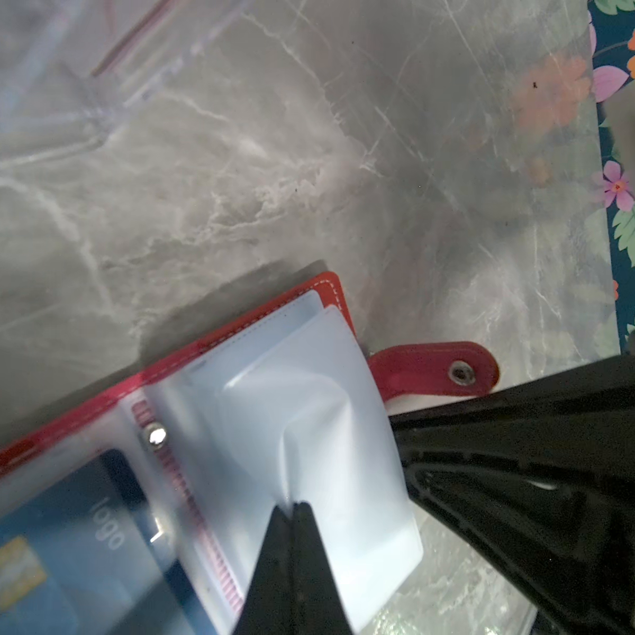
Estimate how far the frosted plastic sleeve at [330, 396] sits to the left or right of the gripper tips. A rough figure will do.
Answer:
Right by 1 cm.
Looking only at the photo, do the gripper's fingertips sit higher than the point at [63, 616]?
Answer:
Yes.
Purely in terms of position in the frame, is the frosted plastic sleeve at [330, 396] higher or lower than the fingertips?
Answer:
Higher.
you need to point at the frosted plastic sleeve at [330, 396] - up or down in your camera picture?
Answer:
Up.
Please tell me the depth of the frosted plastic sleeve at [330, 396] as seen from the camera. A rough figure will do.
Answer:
About 12 cm.
